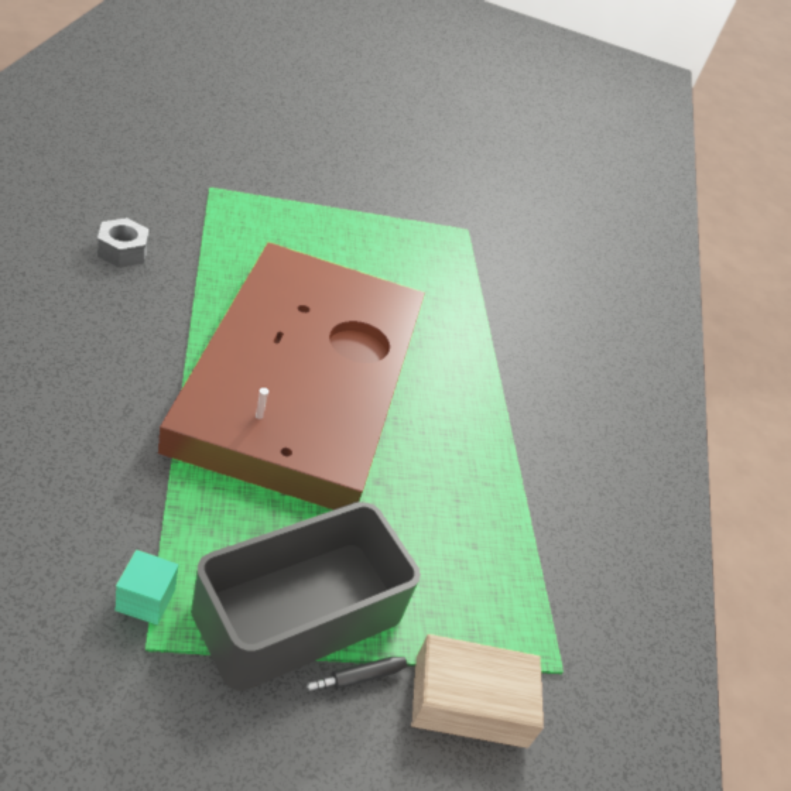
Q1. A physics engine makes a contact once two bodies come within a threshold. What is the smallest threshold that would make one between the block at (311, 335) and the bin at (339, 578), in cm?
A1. 2 cm

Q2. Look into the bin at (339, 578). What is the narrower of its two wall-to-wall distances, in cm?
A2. 5 cm

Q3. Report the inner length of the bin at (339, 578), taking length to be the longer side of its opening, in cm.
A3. 10 cm

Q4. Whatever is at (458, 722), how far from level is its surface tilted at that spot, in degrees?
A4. 90°

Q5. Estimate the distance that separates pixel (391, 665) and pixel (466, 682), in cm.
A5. 4 cm

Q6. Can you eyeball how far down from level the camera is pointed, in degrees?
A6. 43°

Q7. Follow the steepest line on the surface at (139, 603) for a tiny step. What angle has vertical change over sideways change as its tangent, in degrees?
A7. 90°

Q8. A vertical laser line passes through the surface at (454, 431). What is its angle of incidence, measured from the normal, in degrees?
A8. 0°

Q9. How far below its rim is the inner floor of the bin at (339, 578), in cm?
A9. 4 cm

